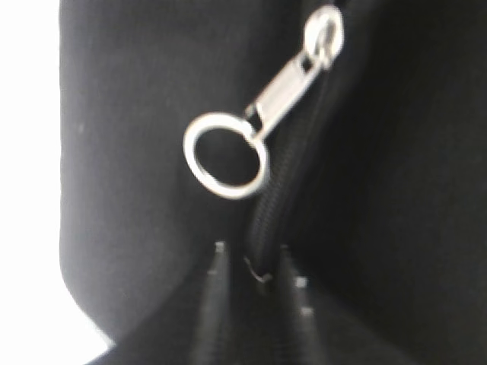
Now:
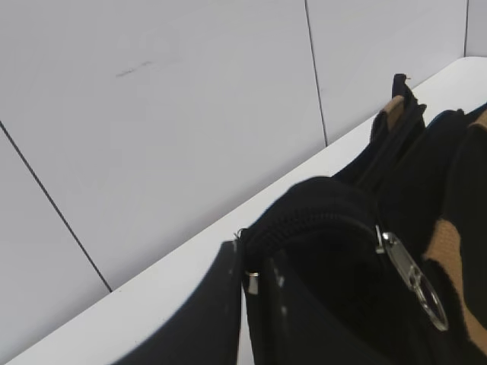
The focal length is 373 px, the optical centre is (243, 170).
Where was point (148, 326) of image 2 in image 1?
out of view
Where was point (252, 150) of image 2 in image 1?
out of view
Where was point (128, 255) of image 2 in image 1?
out of view
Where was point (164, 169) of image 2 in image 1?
out of view
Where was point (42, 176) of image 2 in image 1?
out of view
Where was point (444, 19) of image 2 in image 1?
out of view
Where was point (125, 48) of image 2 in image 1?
out of view
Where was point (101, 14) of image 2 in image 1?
out of view
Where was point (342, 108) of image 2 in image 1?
out of view
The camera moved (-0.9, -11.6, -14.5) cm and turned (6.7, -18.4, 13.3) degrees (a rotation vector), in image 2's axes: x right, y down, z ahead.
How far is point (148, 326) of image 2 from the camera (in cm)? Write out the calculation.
Match in image 1: out of view, so can't triangulate
Depth by eye: about 39.9 cm
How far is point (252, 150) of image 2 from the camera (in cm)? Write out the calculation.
Match in image 1: out of view, so can't triangulate
Depth by eye: about 55.4 cm
